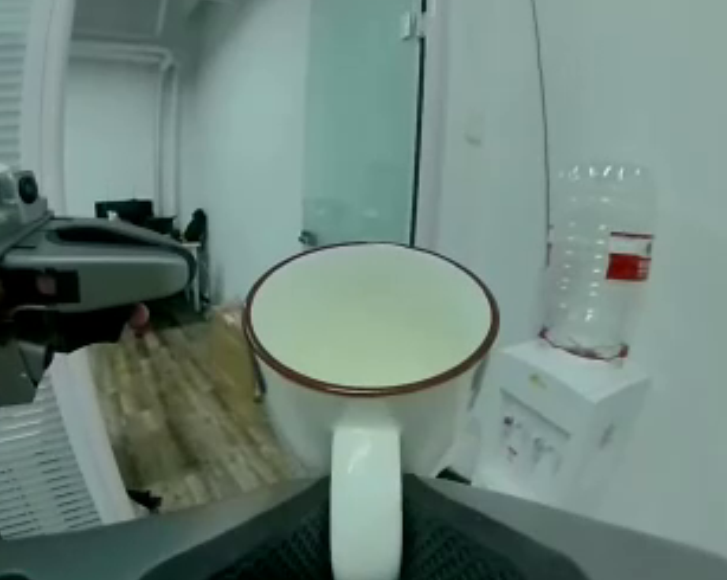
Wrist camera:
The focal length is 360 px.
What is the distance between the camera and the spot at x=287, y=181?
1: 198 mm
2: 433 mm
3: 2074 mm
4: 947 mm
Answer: 3
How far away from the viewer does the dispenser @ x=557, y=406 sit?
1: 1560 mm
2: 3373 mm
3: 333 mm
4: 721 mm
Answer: 4
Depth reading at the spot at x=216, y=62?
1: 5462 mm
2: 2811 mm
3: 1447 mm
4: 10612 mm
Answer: 2
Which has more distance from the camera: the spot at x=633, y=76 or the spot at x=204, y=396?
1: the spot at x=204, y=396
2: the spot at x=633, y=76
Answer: 1
